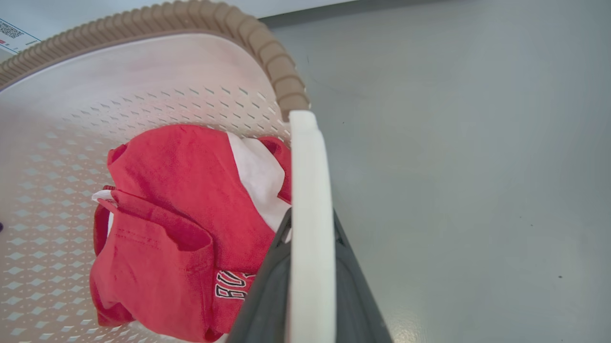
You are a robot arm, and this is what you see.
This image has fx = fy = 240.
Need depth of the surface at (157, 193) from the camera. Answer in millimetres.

180

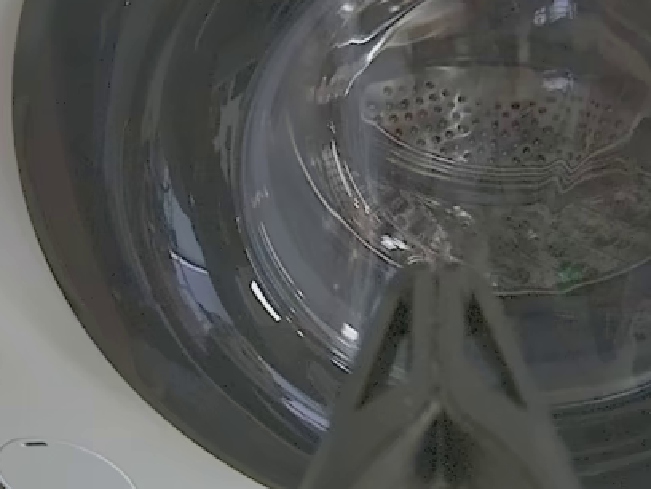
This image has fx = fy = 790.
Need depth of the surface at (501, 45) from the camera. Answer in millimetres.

363

